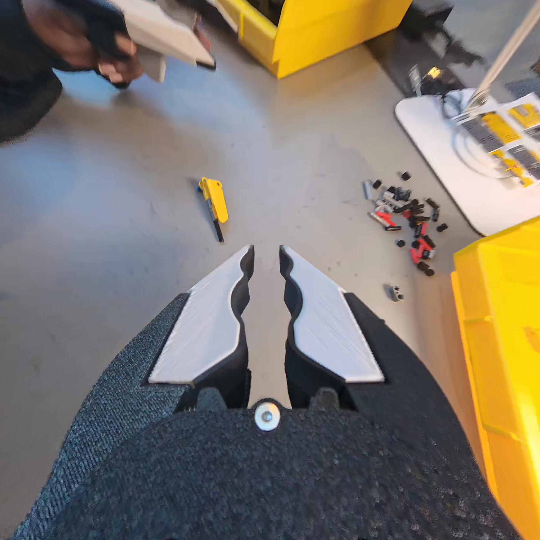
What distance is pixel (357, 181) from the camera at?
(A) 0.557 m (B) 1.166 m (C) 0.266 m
C
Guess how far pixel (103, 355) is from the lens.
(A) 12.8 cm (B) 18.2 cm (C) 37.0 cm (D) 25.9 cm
B
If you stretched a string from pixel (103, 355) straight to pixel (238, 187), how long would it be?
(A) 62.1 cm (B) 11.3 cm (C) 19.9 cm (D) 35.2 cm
C
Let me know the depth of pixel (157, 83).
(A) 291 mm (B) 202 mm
A
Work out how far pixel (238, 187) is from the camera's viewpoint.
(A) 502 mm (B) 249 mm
B
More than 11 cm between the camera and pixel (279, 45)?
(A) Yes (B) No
A
